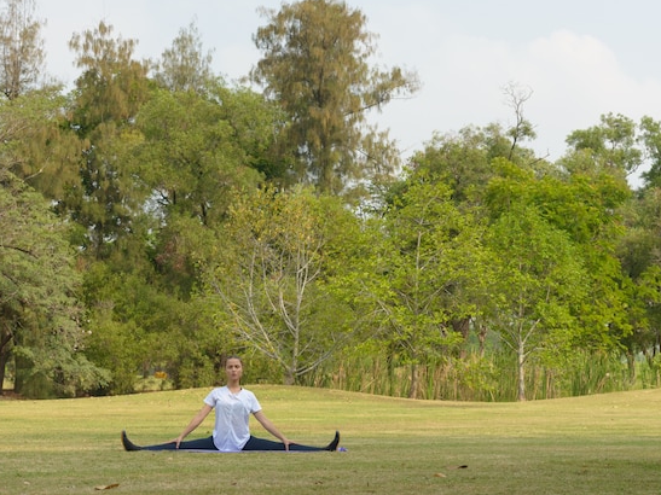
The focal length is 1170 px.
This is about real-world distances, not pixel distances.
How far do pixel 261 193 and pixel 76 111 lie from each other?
17.7m

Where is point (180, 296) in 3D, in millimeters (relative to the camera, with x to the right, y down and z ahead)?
(-6588, 2152, 51584)

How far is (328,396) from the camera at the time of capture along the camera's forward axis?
3285cm

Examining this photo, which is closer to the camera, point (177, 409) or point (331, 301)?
point (177, 409)

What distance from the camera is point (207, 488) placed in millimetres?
9264

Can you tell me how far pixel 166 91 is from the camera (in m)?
52.4

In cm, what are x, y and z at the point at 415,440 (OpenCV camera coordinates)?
(122, 279, 1694)

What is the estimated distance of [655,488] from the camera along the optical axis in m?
9.46

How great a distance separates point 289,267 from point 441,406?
889 centimetres

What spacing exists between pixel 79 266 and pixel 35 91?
24.6ft

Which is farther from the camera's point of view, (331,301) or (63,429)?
(331,301)

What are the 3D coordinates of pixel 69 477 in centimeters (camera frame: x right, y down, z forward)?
(-229, 202, 1032)

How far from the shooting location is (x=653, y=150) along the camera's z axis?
64.3 metres

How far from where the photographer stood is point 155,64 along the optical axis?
59819mm

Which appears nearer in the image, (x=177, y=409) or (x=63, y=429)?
(x=63, y=429)

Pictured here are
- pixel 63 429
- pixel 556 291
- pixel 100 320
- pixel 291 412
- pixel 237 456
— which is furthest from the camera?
pixel 100 320

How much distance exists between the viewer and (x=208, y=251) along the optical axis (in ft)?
156

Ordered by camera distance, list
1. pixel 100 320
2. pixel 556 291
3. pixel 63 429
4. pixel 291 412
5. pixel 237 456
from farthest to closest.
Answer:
1. pixel 100 320
2. pixel 556 291
3. pixel 291 412
4. pixel 63 429
5. pixel 237 456

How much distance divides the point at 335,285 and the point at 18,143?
16.9 metres

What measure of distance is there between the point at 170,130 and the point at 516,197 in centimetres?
1619

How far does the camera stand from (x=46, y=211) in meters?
45.4

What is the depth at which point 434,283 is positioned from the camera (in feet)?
117

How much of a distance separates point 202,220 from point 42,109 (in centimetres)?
964
